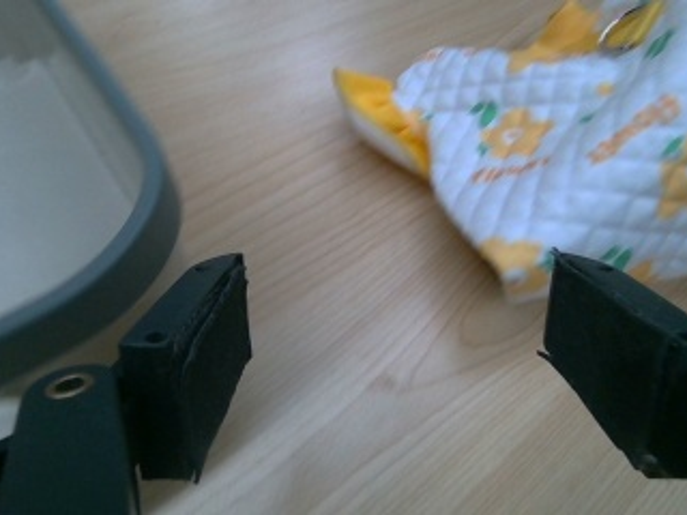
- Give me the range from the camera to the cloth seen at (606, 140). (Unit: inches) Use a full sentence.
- The camera is separated from the cloth seen at (606, 140) by 6 inches.
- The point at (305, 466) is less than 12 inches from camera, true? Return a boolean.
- True
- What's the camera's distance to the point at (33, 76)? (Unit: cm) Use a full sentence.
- The point at (33, 76) sits 27 centimetres from the camera.
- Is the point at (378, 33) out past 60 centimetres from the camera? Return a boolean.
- False
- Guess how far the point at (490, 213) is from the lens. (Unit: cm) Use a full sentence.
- In camera coordinates, the point at (490, 213) has a depth of 17 centimetres.
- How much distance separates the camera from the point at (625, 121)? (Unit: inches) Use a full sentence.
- In camera coordinates, the point at (625, 121) has a depth of 6 inches.
